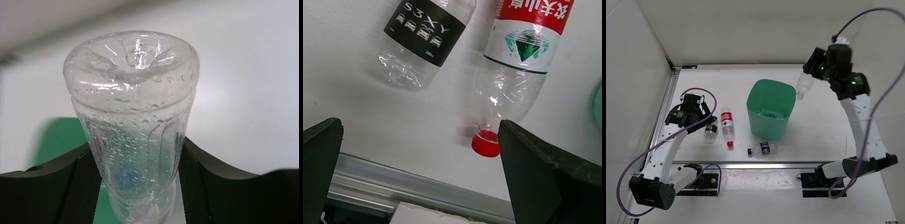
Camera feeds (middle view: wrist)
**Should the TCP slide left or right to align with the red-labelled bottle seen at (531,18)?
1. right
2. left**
1

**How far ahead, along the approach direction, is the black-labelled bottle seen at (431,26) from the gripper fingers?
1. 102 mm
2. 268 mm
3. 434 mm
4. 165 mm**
1

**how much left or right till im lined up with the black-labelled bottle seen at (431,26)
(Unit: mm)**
6 mm right

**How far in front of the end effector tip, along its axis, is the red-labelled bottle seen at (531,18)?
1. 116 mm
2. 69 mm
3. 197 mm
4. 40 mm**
1

